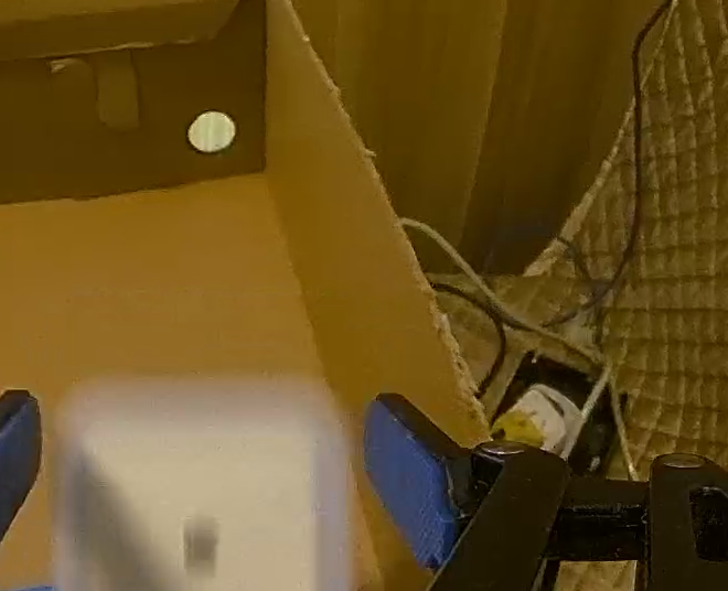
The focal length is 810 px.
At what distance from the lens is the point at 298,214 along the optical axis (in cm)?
37.8

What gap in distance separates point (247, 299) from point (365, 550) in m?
0.140

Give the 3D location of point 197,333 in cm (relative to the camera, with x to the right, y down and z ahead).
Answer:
(-7.5, 1.8, 37.2)

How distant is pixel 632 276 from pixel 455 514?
747 mm

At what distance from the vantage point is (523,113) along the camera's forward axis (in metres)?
0.873

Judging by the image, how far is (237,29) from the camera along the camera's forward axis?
0.380 meters

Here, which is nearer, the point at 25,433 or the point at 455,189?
the point at 25,433

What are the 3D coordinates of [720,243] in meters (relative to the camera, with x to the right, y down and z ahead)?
(0.312, -0.038, 0.671)

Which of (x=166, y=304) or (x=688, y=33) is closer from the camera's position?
(x=166, y=304)

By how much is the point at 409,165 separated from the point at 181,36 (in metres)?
0.530

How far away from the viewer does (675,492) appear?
0.087 m

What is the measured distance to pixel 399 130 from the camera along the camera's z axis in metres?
0.848

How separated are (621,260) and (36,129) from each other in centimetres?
60.1

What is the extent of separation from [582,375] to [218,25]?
0.507 meters

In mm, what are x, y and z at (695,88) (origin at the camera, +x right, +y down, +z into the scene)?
(304, -175, 687)

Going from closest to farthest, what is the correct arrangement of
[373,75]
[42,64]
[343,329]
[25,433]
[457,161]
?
[25,433]
[343,329]
[42,64]
[373,75]
[457,161]

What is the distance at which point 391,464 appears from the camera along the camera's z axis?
0.417ft

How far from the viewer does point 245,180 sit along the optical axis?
0.445 metres

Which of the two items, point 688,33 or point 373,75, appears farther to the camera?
point 373,75

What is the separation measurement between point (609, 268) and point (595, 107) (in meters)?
0.190

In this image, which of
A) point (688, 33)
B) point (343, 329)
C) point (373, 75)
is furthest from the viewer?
point (373, 75)

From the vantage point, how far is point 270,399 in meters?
0.349

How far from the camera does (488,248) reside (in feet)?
3.296
